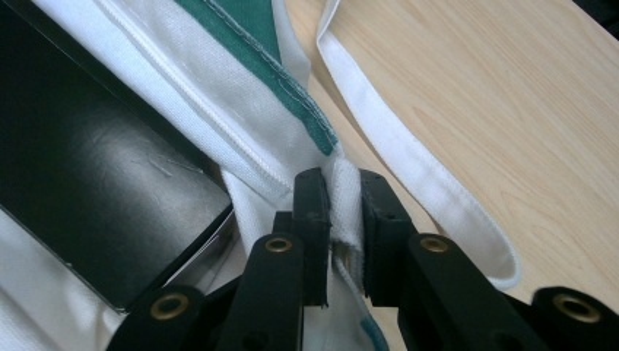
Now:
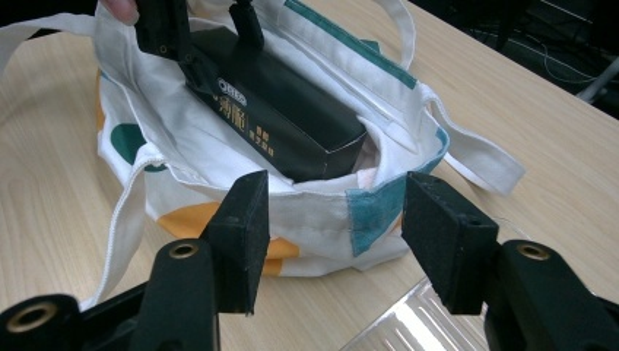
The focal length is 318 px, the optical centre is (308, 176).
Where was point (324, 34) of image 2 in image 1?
out of view
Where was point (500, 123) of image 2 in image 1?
[487, 90]
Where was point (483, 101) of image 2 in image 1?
[467, 46]
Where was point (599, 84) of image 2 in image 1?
out of view
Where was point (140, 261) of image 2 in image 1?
out of view
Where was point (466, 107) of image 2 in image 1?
[439, 61]
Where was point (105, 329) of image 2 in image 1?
on the gripper
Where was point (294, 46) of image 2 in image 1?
out of view
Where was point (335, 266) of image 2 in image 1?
out of view
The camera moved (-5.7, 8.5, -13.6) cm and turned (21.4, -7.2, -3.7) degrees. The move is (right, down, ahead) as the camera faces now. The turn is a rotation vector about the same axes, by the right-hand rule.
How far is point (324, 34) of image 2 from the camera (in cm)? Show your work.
Match in image 1: out of view, so can't triangulate
Estimated depth ≈ 26.2 cm
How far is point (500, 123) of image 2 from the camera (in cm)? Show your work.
Match in image 1: (487, 90)
Lens distortion: small
Corrected for the turn = (487, 90) rotated by (-21.4, 7.2, 3.7) degrees = (541, 223)
Disparity in y = 223 - 123 = 100 px
Pixels from centre = 223 - 176 = 47 px
Depth = (focal length * move down - pixels from centre * move ahead) / disparity = (318 * 8.5 - 47 * (-13.6)) / 100 = (2703 - (-639.2)) / 100 = 3342.2 / 100 = 33.4 cm
